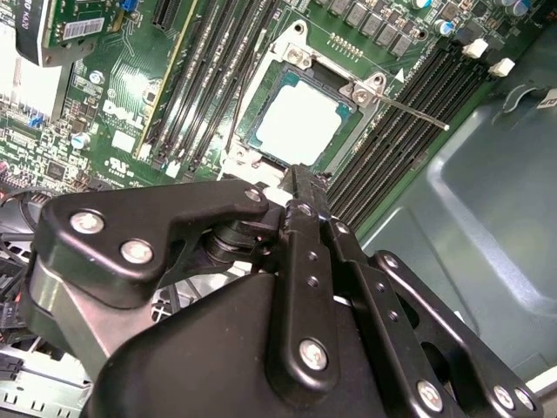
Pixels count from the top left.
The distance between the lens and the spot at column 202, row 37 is 19.2 centimeters.
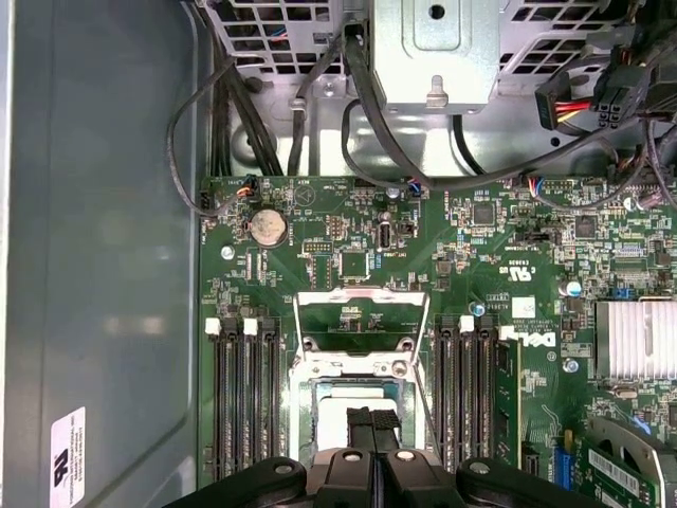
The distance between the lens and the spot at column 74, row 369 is 13.2 centimeters.
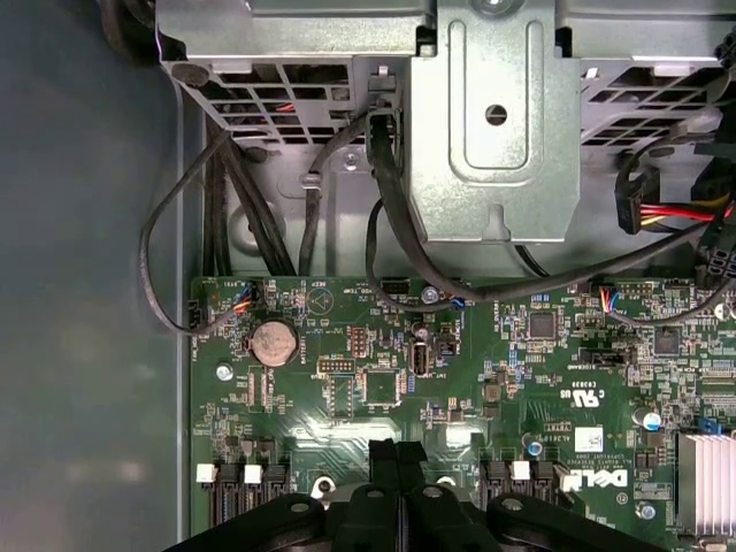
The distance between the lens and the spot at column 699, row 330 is 20.9 centimeters.
